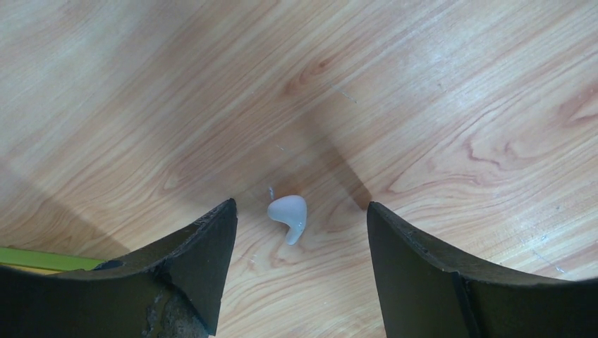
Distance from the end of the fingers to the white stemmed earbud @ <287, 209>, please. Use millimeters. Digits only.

8

